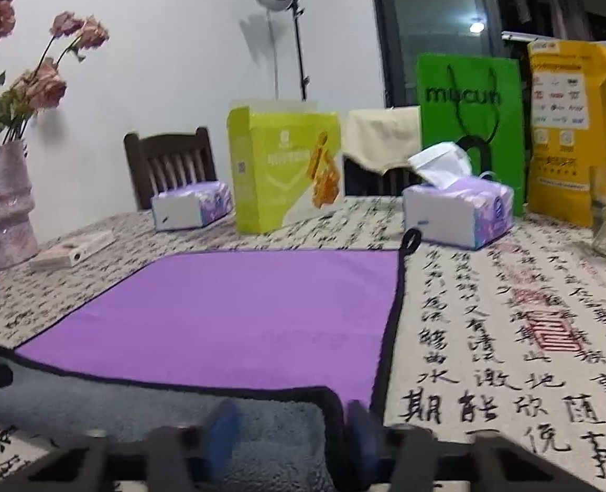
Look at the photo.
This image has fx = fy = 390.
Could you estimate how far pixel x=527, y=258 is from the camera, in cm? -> 37.8 cm.
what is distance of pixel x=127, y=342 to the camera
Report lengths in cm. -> 25.7 cm.
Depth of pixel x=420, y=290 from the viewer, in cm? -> 31.6 cm.
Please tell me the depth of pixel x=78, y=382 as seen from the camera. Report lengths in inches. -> 7.4 in.
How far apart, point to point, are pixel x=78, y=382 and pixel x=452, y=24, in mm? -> 2369 mm.
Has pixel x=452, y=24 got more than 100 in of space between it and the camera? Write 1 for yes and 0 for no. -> 0
